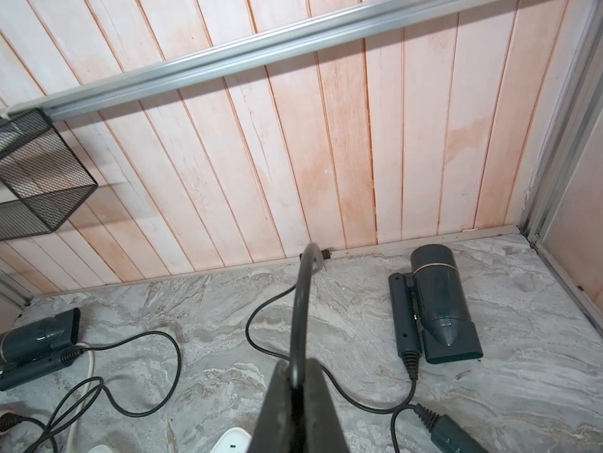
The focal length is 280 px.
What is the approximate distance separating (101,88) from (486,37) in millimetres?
530

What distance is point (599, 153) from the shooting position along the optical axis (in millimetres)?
394

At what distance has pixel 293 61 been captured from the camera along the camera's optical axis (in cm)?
38.7

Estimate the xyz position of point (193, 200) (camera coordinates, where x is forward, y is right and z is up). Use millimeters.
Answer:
(550, -215, 50)

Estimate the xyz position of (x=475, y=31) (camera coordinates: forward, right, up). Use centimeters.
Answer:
(35.3, 22.4, 23.5)

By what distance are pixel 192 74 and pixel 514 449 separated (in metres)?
0.586

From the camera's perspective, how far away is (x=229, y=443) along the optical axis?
1.218ft

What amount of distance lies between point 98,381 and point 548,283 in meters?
0.781

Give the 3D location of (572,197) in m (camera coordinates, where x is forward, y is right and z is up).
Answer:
(0.447, 0.434, 0.044)

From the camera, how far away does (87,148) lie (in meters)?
0.494

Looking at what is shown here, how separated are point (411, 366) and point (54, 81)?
0.660 m

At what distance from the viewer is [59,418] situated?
0.462 meters

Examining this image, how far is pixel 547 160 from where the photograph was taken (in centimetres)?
44.7

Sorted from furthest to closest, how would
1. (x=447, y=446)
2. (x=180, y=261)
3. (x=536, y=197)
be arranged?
(x=180, y=261), (x=536, y=197), (x=447, y=446)

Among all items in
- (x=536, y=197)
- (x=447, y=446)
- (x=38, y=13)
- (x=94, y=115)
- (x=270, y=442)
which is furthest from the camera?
(x=536, y=197)

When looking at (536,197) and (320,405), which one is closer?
(320,405)

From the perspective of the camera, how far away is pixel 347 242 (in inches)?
23.30

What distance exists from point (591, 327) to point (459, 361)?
0.182 meters

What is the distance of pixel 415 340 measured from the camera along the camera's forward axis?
0.403 meters

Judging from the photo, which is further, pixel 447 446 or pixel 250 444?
pixel 447 446

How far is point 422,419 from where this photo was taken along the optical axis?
0.356 m

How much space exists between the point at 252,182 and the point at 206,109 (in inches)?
5.44
